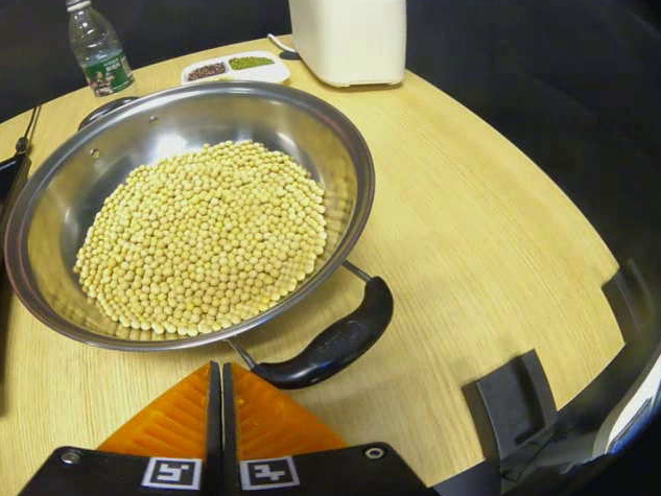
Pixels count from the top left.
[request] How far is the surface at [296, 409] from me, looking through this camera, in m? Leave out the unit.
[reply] 0.107
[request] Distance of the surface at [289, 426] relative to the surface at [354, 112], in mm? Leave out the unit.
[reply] 345
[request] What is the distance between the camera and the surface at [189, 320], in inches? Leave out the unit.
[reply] 7.0
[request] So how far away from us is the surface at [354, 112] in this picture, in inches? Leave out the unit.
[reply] 13.6
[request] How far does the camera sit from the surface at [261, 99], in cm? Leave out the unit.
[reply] 23.4
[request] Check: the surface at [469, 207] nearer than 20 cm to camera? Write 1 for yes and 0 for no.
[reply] 0
